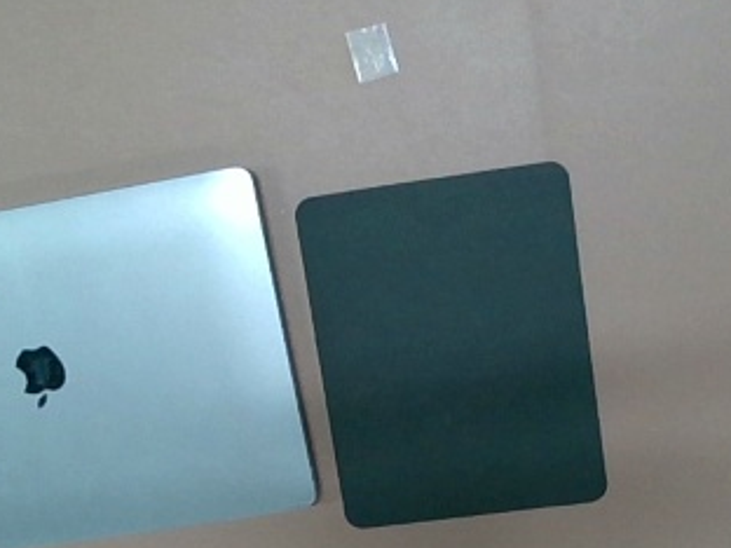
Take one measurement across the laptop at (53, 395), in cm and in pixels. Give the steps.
Actual size ~ 21.1 cm
Opposite edges: (18, 208), (80, 539)
Size in the image = sqrt((80 - 18)**2 + (539 - 208)**2) = 337 px
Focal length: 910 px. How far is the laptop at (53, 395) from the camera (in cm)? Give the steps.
Distance = focal length * actual size / size in the image = 910 * 21.1 / 337 = 57.0 cm
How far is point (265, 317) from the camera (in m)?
0.544
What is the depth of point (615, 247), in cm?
53.1
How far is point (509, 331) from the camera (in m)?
0.542
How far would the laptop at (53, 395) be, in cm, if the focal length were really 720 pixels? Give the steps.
Distance = focal length * actual size / size in the image = 720 * 21.1 / 337 = 45.1 cm
